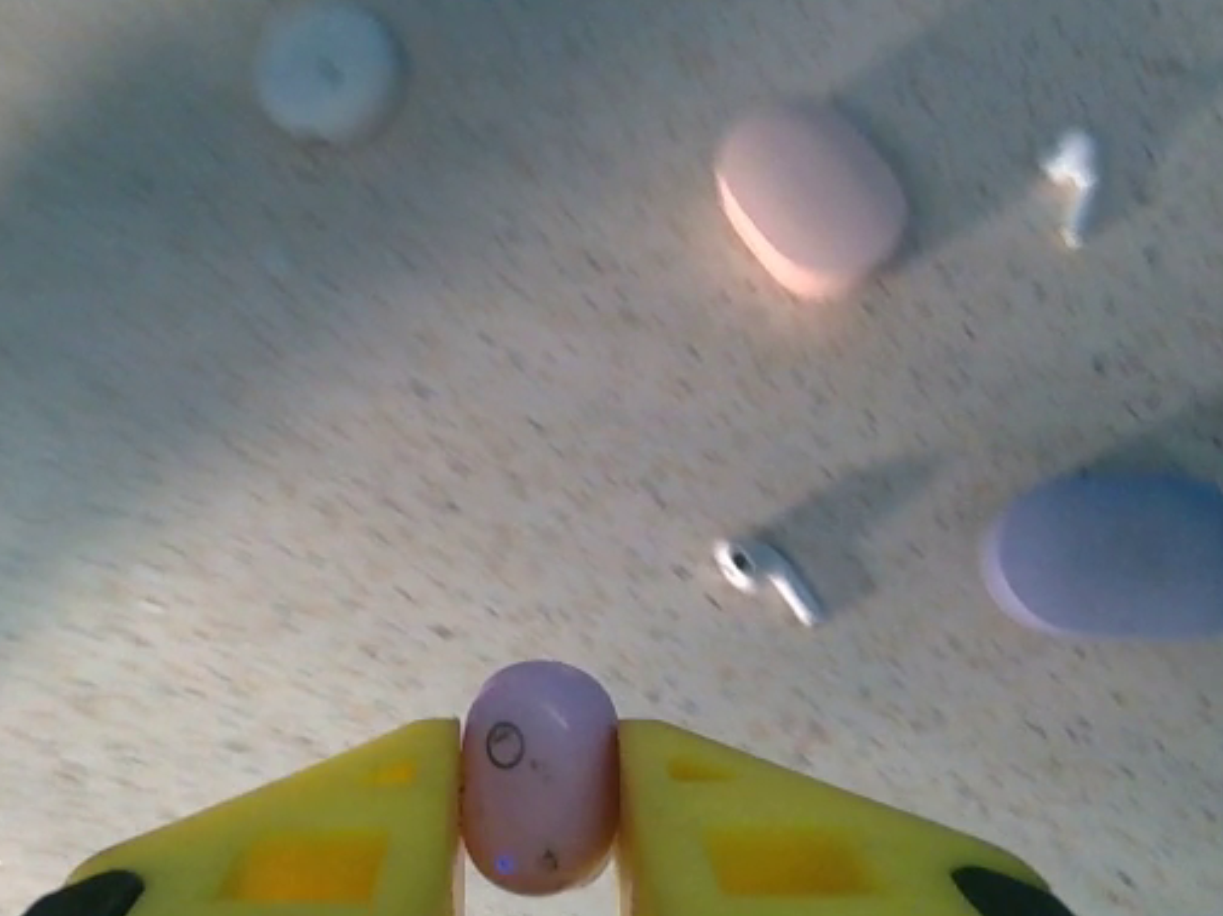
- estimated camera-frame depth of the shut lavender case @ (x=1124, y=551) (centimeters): 22.3
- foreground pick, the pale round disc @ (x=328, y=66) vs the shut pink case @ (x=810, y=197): shut pink case
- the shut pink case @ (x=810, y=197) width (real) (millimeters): 60
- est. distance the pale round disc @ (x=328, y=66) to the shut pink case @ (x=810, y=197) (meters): 0.163
